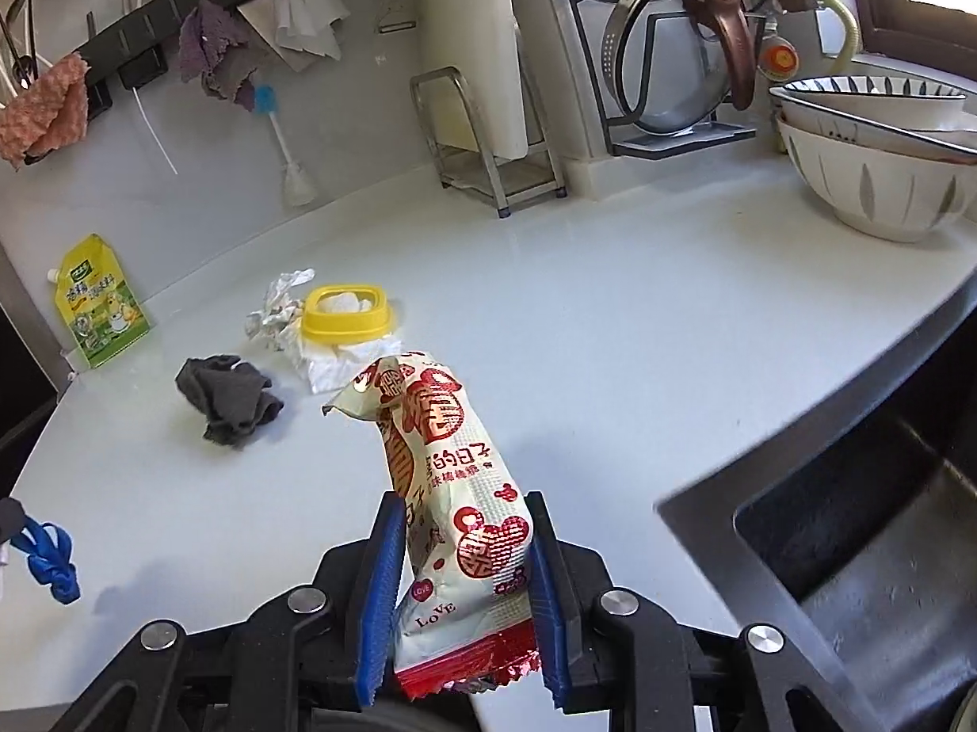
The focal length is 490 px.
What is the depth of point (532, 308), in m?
0.330
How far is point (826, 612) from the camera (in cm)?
12.9
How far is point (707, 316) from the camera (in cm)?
26.9
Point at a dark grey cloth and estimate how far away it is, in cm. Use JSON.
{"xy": [222, 384], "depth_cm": 29.8}
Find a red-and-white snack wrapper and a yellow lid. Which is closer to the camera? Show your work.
Red-and-white snack wrapper: at (464, 624), depth ≈ 9.8 cm
Yellow lid: at (328, 327), depth ≈ 34.1 cm
Depths: 9.8 < 34.1
Closer to the camera: red-and-white snack wrapper
